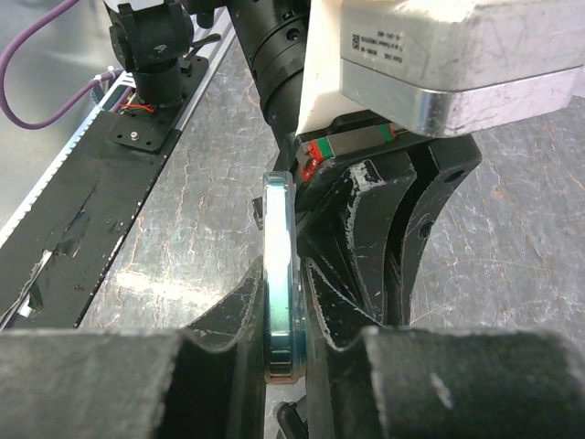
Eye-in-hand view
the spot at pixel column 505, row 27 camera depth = 6.2 centimeters
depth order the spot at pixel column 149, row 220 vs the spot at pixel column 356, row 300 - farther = the spot at pixel column 149, row 220
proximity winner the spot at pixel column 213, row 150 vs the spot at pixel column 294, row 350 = the spot at pixel column 294, row 350
